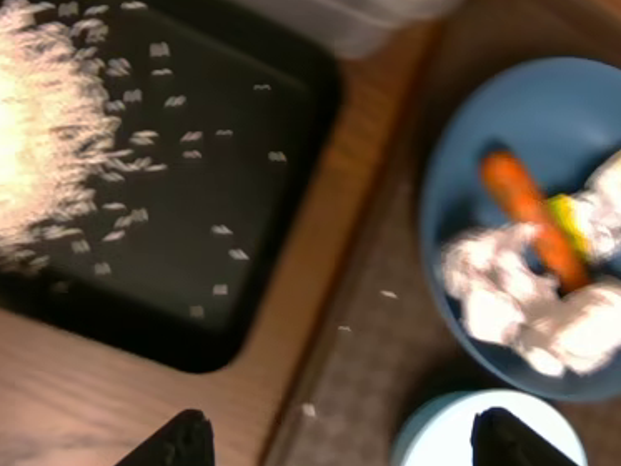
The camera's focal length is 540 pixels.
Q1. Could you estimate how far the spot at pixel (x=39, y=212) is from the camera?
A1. 29.7 centimetres

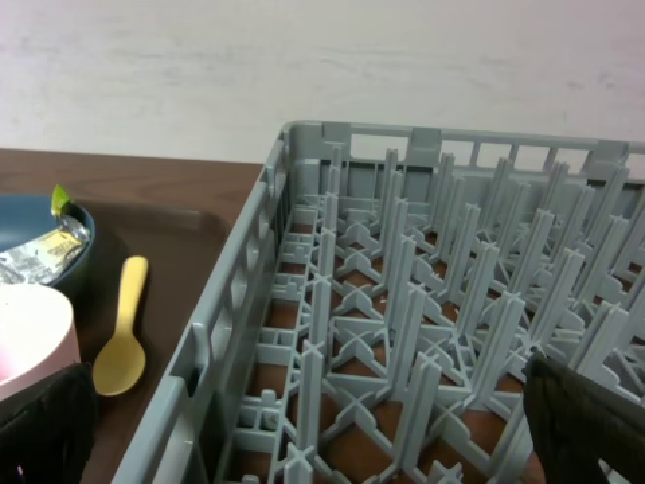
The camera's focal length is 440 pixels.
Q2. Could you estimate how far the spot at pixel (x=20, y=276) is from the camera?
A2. 33.9 centimetres

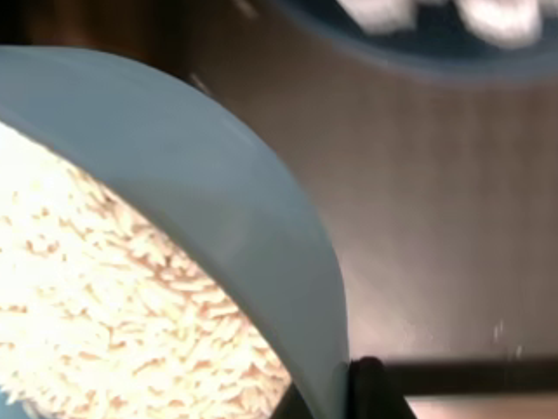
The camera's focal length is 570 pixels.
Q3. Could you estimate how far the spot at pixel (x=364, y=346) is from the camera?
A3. 25.9 centimetres

